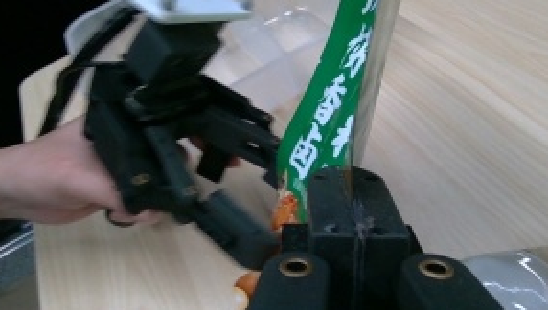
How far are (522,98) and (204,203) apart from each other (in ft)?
0.821

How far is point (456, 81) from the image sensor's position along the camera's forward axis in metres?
0.329

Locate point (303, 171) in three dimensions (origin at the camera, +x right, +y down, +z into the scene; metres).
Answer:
(0.012, 0.007, 0.169)

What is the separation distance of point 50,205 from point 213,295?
11.5 cm

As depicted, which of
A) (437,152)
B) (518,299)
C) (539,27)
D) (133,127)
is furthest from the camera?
(539,27)

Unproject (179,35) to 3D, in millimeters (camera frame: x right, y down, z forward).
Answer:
(-45, -57, 204)

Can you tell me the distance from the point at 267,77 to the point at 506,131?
18.2 centimetres

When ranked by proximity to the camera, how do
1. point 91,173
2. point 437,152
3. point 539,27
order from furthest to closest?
1. point 539,27
2. point 437,152
3. point 91,173

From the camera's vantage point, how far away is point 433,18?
0.391m

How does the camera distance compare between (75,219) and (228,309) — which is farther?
(75,219)

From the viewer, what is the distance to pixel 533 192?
0.249m

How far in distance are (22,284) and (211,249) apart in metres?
0.269

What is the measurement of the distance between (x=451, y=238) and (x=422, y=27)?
223mm

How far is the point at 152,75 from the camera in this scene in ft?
0.680

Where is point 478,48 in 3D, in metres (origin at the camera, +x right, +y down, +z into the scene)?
(0.174, -0.091, 0.347)

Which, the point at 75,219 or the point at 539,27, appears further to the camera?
the point at 539,27

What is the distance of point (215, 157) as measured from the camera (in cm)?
25.8

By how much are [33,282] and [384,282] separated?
461mm

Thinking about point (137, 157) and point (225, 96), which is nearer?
point (137, 157)

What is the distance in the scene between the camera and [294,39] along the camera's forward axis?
1.411ft

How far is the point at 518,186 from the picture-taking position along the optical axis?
255mm

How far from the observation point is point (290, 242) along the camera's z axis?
0.090 meters

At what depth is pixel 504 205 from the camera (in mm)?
249
